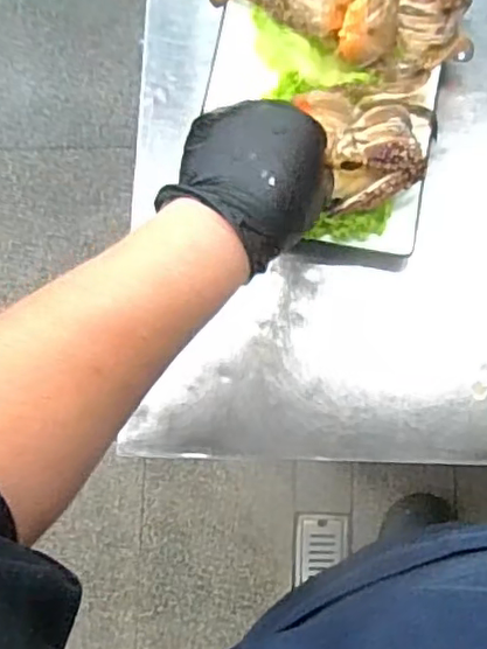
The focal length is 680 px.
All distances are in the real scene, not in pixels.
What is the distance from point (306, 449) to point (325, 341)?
0.268 ft

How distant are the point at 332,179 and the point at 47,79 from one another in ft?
3.91

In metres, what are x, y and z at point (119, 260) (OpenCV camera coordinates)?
(-0.060, -0.031, 0.360)

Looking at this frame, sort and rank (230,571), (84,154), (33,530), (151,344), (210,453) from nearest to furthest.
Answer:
1. (33,530)
2. (151,344)
3. (210,453)
4. (230,571)
5. (84,154)

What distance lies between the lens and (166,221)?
1.231ft

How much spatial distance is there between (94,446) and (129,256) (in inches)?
3.83

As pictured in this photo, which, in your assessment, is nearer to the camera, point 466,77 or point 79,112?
point 466,77

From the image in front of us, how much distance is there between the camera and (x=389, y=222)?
0.48m

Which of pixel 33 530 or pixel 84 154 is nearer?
pixel 33 530

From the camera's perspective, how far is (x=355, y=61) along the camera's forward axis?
0.50 meters

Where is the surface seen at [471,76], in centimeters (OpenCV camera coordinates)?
(17.8, -19.1, 51.4)

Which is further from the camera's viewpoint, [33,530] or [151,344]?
[151,344]

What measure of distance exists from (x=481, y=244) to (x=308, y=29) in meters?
0.20

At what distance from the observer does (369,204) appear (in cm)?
47.0

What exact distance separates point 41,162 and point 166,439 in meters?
1.07

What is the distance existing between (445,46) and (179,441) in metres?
0.35

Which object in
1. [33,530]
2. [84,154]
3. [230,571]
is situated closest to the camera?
[33,530]

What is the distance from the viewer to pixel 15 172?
1.46 m

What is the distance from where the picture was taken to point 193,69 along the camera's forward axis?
567 millimetres

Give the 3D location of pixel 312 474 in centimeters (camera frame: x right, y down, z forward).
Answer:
(13.1, 27.8, 122.8)

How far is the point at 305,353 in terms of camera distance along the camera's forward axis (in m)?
0.50

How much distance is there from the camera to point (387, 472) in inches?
46.15

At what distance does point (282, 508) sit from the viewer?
1.24 metres
